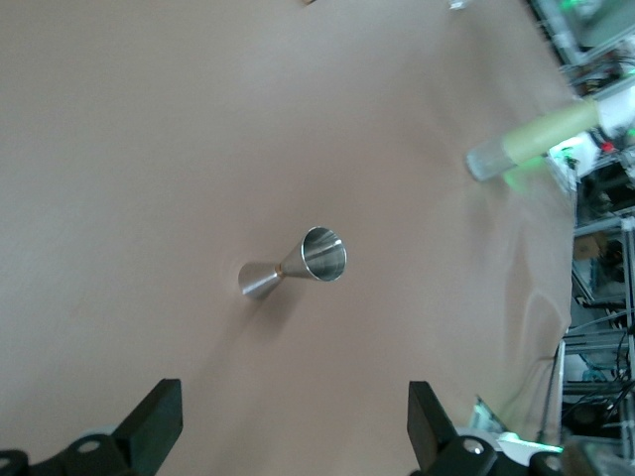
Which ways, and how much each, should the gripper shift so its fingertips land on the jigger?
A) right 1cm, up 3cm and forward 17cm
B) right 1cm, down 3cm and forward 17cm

A)

